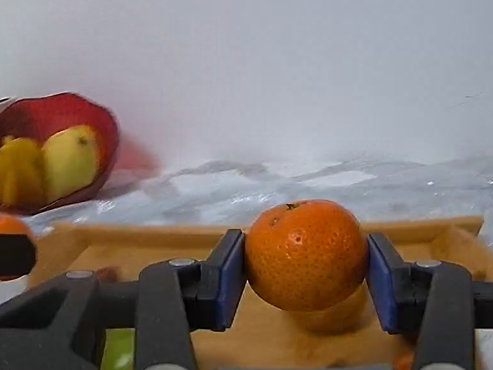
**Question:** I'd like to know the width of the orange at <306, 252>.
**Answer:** around 3.2 cm

